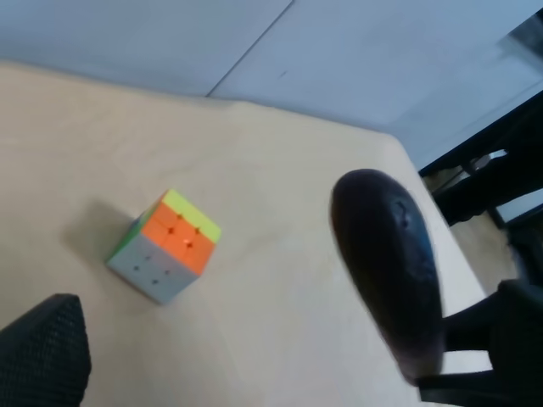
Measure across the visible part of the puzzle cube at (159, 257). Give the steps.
True size ≈ 7.5 cm
Edge pixels: (138, 287), (196, 208)
Apparent size = √((196 − 138)² + (287 − 208)²) = 98 px
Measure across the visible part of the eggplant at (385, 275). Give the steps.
True size ≈ 3.8 cm
Edge pixels: (357, 288), (433, 255)
Apparent size = √((433 − 357)² + (288 − 255)²) = 83 px
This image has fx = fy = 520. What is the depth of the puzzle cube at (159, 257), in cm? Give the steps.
Depth = focal length × true size / apparent size = 520 × 7.5 / 98 = 39.8 cm
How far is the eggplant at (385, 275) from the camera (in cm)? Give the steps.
Depth = focal length × true size / apparent size = 520 × 3.8 / 83 = 23.8 cm
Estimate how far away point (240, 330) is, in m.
0.452
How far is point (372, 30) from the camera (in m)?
0.632
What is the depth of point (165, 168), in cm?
49.5
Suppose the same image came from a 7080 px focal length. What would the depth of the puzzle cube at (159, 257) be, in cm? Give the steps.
Depth = focal length × true size / apparent size = 7080 × 7.5 / 98 = 541.8 cm
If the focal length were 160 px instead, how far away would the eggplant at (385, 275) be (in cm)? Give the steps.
Depth = focal length × true size / apparent size = 160 × 3.8 / 83 = 7.3 cm
